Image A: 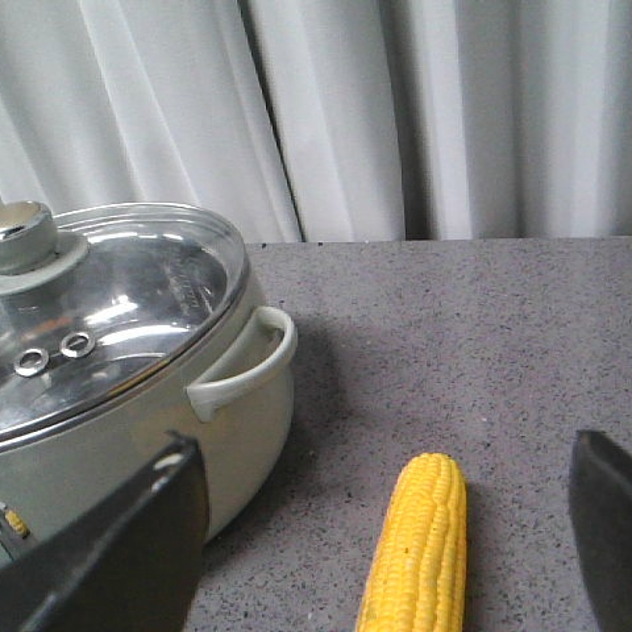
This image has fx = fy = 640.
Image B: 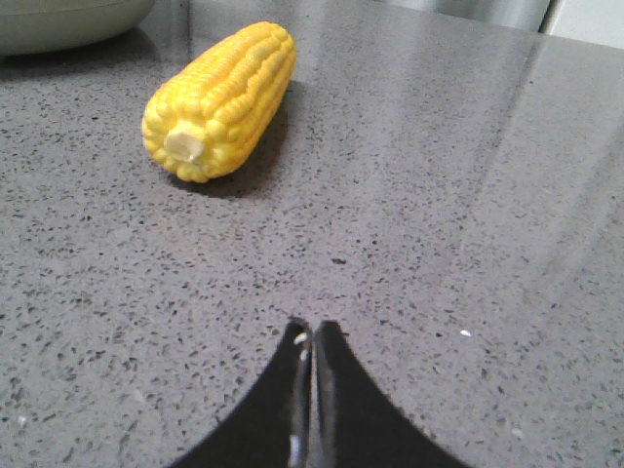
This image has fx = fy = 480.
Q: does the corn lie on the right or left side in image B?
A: Left.
